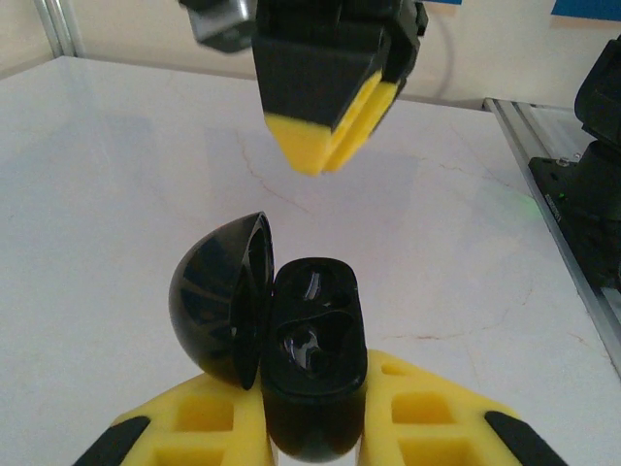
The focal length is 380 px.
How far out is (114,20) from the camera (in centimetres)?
64.8

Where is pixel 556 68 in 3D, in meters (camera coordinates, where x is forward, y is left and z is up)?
(0.579, -0.377, 0.252)

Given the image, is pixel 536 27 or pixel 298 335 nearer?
pixel 298 335

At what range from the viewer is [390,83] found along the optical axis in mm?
213

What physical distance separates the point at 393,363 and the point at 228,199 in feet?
0.970

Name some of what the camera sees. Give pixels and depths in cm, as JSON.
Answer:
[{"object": "charging case", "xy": [310, 359], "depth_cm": 7.5}]

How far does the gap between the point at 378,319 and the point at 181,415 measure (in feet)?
0.672

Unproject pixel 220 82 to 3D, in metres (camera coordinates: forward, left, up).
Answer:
(0.593, 0.141, 0.235)

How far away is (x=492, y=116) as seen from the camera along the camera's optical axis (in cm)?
55.4

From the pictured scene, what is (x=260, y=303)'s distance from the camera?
3.21 inches

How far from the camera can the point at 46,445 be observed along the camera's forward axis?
0.607ft

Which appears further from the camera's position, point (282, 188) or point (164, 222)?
point (282, 188)

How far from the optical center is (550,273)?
1.001ft

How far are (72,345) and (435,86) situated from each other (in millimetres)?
610

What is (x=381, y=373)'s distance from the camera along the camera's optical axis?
0.076 m

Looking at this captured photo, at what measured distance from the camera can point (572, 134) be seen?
526 millimetres

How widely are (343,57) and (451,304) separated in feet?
0.618

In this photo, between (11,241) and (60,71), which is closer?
(11,241)
